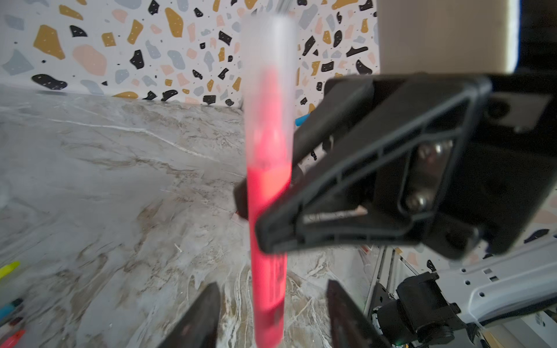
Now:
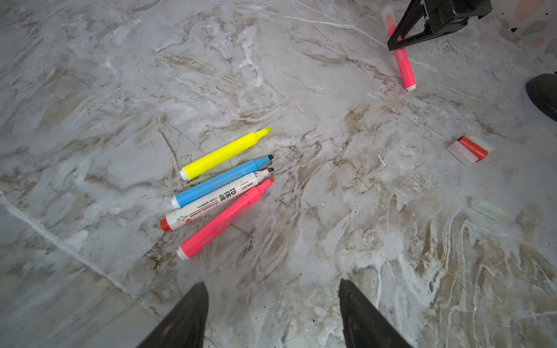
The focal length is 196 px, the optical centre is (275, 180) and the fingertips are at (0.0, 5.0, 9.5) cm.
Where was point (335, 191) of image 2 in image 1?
[127, 301]
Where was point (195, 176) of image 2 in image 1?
out of view
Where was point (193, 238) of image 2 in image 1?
out of view
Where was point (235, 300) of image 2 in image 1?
out of view
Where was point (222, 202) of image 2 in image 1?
out of view
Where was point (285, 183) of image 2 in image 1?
[48, 326]
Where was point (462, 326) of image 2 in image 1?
out of view
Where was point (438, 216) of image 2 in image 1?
[229, 277]
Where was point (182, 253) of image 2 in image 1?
out of view
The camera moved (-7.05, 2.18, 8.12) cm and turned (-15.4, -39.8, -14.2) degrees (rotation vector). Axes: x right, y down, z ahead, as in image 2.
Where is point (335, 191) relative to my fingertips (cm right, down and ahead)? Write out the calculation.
In image 1: (127, 301)
Lens distortion: small
With the camera's turn undone = (127, 301) rotated by (15.4, 39.8, 14.2) degrees = (277, 206)
Shift in x = 277 - 335 = -58 px
Pixels from centre = 277 - 275 = 2 px
Depth = (focal length · move right - pixels from centre · move ahead) / shift = (196 · (-7.05) - 2 · 8.12) / (-58) = (-1381.8 - 16.24) / (-58) = -1398.04 / (-58) = 24.1 cm
Right of the camera ≈ 7.4 cm
Down from the camera ≈ 1.2 cm
Offset = (right, down, depth) - fingertips = (7.4, 1.2, 24.1) - (0.0, 5.0, 9.5) = (7.4, -3.8, 14.6) cm
Between the fingers? no
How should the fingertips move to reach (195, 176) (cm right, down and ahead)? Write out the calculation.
In image 1: out of view, so can't triangulate
Depth ≈ 22.4 cm
Right of the camera = (x - centre x) · depth / focal length = (195 - 275) · 22.4 / 196 = -9.1 cm
Down from the camera = (y - centre y) · depth / focal length = (176 - 180) · 22.4 / 196 = -0.5 cm
Offset = (right, down, depth) - fingertips = (-9.1, -0.5, 22.4) - (0.0, 5.0, 9.5) = (-9.1, -5.5, 12.9) cm
Between the fingers? no
